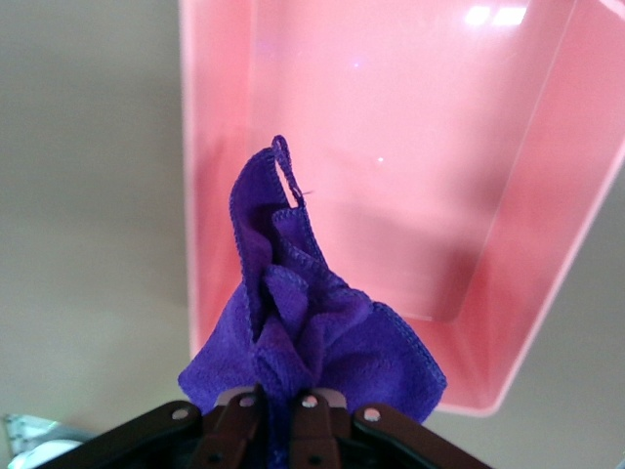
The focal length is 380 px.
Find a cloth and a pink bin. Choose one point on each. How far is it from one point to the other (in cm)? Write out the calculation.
Cloth: at (294, 331), depth ≈ 14.3 cm
Pink bin: at (454, 129), depth ≈ 29.6 cm
Offset in the image plane ≈ 16.8 cm
Depth offset = 29.6 - 14.3 = 15.3 cm
Distance = sqrt(offset in the image plane^2 + depth offset^2) = sqrt(16.8^2 + 15.3^2) = 22.7 cm
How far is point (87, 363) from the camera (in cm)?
46.0
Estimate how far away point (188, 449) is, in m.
0.105
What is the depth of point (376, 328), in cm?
16.1
